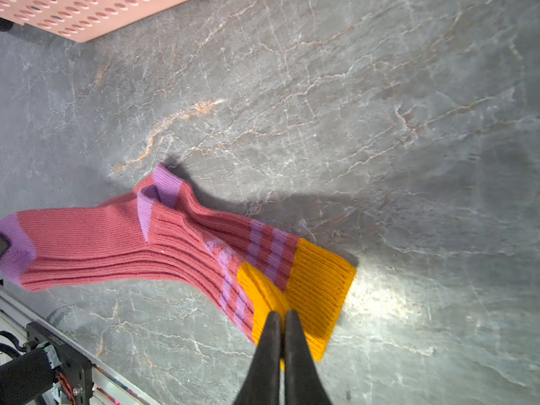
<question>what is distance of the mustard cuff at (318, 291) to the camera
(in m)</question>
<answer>0.149</answer>
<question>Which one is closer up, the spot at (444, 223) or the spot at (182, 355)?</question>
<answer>spot at (444, 223)</answer>
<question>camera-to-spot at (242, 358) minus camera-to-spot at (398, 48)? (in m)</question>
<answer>0.075</answer>
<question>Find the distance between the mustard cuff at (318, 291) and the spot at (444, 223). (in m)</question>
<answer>0.082</answer>
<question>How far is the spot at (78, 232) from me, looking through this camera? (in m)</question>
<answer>0.207</answer>
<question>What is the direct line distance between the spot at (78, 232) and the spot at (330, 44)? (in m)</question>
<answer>0.246</answer>
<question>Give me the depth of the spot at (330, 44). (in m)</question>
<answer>0.140</answer>
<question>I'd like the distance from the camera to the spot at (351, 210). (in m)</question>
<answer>0.143</answer>
